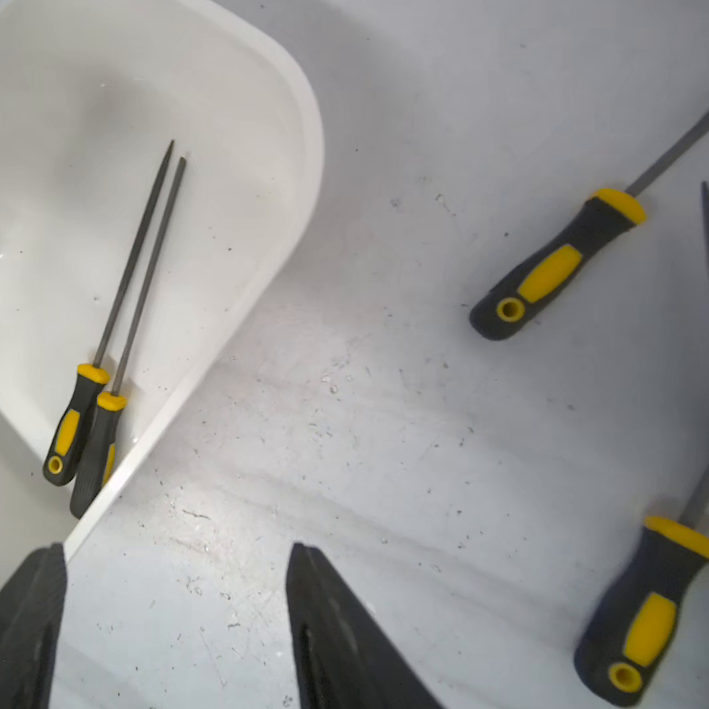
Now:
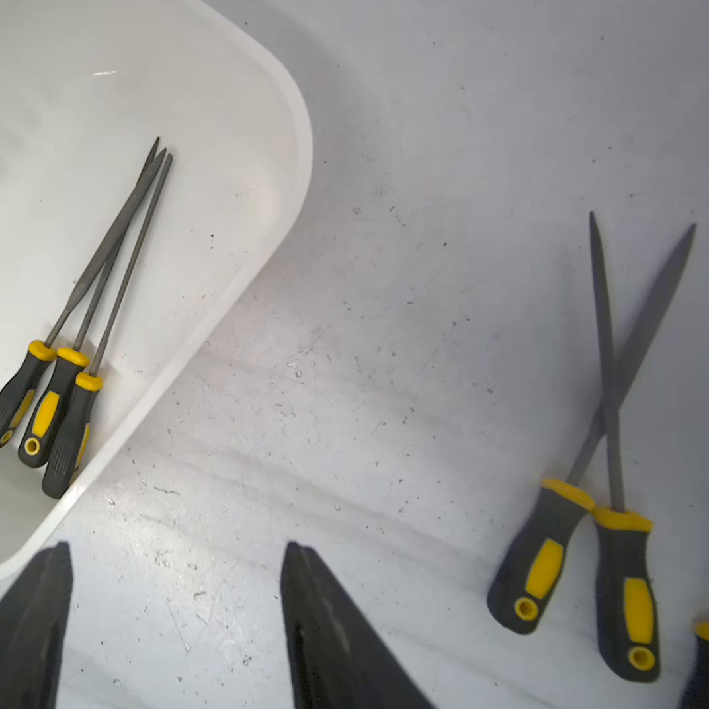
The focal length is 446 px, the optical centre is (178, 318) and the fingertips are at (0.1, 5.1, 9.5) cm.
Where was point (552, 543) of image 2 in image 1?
[659, 599]
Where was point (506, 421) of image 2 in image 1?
[593, 445]
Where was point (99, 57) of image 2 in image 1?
[101, 67]
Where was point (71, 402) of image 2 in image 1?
[93, 421]
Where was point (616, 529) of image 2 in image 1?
out of view
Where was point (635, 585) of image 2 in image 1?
out of view
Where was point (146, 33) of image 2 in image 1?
[148, 35]
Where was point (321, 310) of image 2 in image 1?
[358, 318]
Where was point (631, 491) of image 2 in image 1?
out of view
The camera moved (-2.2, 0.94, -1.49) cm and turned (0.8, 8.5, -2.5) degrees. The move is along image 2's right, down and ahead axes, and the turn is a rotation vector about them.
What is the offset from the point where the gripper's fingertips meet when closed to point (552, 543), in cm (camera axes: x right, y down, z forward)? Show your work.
Match in image 1: (659, 599)
Lens distortion: small
With the camera's turn undone = (659, 599) rotated by (-0.8, -8.5, 2.5) degrees = (527, 588)
Shift in y = 588 - 543 = 45 px
Pixels from centre = 588 - 318 = 270 px
Depth = (focal length * move down - pixels from centre * move ahead) / shift = (446 * 0.94 - 270 * (-1.49)) / 45 = (419.24 - (-402.3)) / 45 = 821.54 / 45 = 18.3 cm
Right of the camera ≈ 15.5 cm
Down from the camera ≈ 8.6 cm
From the fingertips = (right, down, depth) - fingertips = (15.5, 8.6, 18.3) - (0.1, 5.1, 9.5) = (15.4, 3.5, 8.8) cm
Between the fingers? no
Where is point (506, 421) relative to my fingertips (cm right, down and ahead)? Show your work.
Match in image 1: (593, 445)
Lens distortion: small
With the camera's turn undone = (593, 445) rotated by (-0.8, -8.5, 2.5) degrees = (480, 452)
Shift in y = 452 - 421 = 31 px
Pixels from centre = 452 - 318 = 134 px
Depth = (focal length * move down - pixels from centre * move ahead) / shift = (446 * 0.94 - 134 * (-1.49)) / 31 = (419.24 - (-199.66)) / 31 = 618.9 / 31 = 20.0 cm
Right of the camera ≈ 14.8 cm
Down from the camera ≈ 4.3 cm
From the fingertips = (right, down, depth) - fingertips = (14.8, 4.3, 20.0) - (0.1, 5.1, 9.5) = (14.7, -0.8, 10.5) cm
Between the fingers? no
